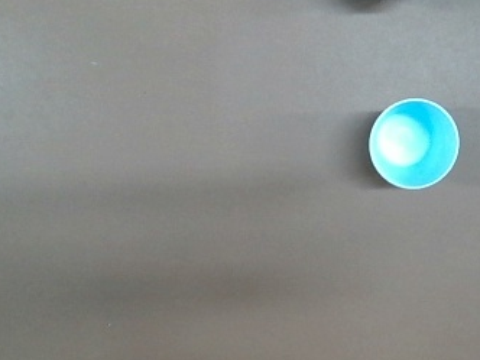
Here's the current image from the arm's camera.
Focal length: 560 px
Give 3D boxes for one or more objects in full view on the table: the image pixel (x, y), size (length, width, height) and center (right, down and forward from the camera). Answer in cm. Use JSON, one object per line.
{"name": "light blue cup", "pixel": [414, 143], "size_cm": [8.0, 7.6, 5.4], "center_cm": [16.2, -3.4, 52.1]}

